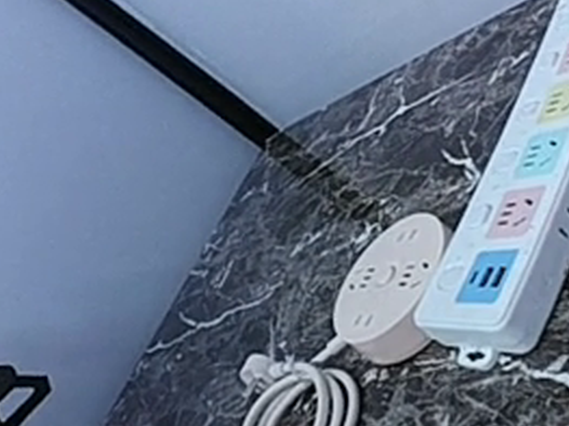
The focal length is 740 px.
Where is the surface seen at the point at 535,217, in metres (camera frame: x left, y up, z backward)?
(-0.134, -0.002, -0.382)

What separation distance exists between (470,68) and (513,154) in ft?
0.73

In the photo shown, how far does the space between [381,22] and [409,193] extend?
0.904 feet

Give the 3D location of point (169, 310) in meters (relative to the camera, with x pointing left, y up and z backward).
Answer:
(0.153, -0.130, -0.981)

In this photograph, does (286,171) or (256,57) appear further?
(256,57)

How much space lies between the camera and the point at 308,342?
0.58 m

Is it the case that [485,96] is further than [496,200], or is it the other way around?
[485,96]

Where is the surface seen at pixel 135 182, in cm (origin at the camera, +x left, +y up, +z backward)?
(20.3, 4.1, -99.7)

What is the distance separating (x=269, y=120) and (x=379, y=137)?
1.237ft

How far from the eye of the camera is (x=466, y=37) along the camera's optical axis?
0.69m

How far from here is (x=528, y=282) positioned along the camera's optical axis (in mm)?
363

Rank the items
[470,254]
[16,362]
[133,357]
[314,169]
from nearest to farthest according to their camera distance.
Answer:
[470,254], [314,169], [16,362], [133,357]

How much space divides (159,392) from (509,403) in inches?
19.46

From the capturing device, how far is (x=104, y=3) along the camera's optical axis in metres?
1.00

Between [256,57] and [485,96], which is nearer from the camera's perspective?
[485,96]

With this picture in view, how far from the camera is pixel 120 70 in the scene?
3.351 feet

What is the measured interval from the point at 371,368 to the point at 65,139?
24.69 inches

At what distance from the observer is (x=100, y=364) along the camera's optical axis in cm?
91.9

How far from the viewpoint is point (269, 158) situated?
982 millimetres

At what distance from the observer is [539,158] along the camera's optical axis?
1.358ft

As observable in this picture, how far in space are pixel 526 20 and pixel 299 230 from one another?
0.30 metres

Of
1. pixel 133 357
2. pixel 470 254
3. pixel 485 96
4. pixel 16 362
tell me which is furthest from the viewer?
pixel 133 357

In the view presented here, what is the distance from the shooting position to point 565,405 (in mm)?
325
